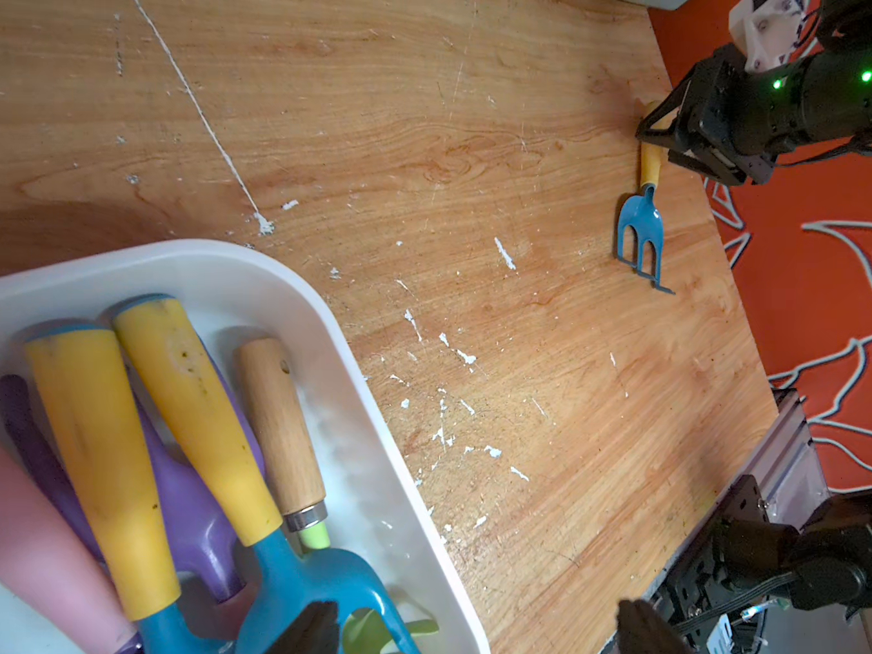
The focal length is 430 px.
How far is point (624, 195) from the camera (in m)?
0.45
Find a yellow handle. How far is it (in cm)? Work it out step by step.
Pixel: (76, 358)
Edge pixels: (66, 331), (156, 612)
Span in the image = √((156 − 66)² + (612 − 331)²) = 295 px
True span ≈ 9.9 cm
Depth = focal length × true span ÷ span in the image = 430 × 9.9 ÷ 295 = 14.4 cm
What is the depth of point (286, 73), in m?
0.26
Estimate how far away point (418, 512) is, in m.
0.20
